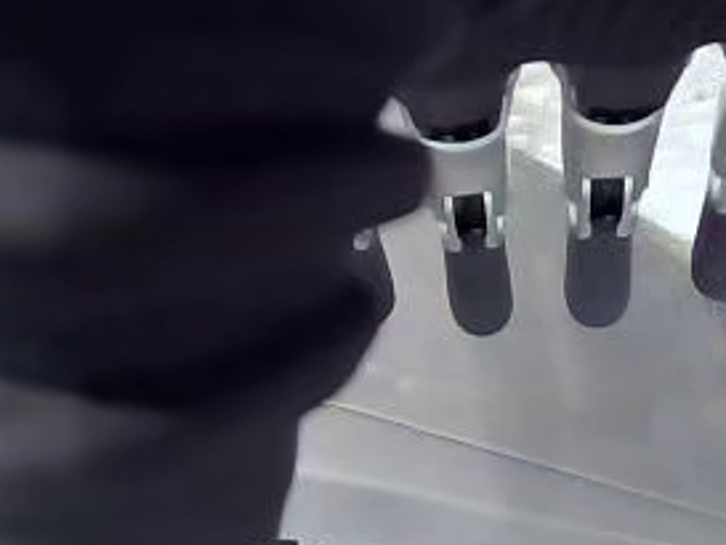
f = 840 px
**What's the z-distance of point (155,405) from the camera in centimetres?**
6 centimetres

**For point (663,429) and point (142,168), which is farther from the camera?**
point (663,429)

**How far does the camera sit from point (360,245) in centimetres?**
7 centimetres

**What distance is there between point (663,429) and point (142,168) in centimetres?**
39 centimetres

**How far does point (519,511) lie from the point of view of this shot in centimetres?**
31 centimetres

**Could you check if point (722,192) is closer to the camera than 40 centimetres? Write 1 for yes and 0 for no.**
1

